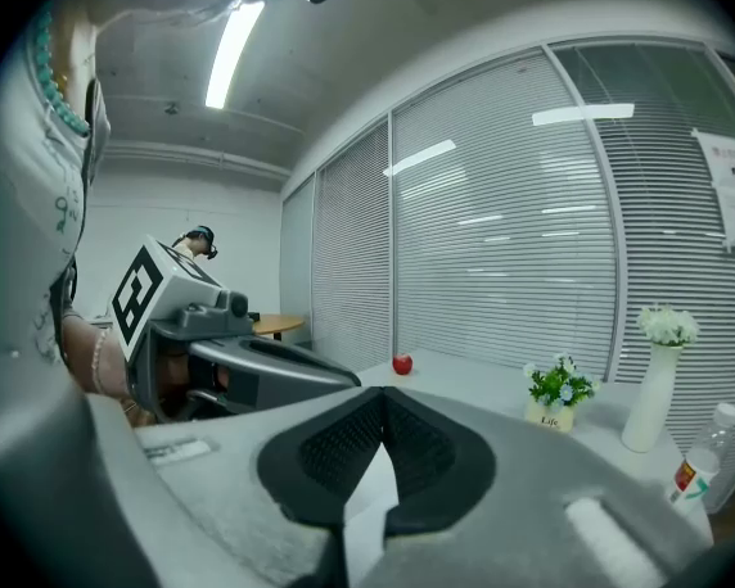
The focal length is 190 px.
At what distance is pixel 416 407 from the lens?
8.4 centimetres

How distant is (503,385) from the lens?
1.828ft

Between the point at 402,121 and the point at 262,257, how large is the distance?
2510 mm

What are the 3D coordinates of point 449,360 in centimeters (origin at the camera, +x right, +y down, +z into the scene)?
(38.7, 32.1, 85.5)

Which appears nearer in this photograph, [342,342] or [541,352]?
[541,352]

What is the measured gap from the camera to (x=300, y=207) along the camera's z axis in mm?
2274

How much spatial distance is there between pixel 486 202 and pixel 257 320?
2.10m

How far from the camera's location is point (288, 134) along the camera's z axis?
2.41 m

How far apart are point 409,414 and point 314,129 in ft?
10.22

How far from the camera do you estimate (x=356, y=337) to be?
4.840ft

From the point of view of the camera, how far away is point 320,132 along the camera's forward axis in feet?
6.36

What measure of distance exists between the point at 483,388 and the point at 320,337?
1587mm

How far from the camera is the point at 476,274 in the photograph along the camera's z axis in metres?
0.82

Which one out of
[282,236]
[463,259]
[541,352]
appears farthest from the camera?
[282,236]

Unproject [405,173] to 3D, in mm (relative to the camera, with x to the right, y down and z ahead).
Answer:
(231, -765, 1092)

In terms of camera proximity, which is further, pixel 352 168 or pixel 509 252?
pixel 352 168

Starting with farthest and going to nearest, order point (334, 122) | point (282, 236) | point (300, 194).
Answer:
point (282, 236) > point (300, 194) > point (334, 122)

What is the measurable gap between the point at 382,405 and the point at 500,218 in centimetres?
93.5

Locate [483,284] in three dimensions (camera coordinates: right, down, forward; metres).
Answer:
(0.530, -0.042, 0.792)

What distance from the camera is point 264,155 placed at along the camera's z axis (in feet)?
8.10

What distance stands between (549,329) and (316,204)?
84.88 inches

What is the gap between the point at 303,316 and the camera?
7.116 ft

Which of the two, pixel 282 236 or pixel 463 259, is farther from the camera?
pixel 282 236
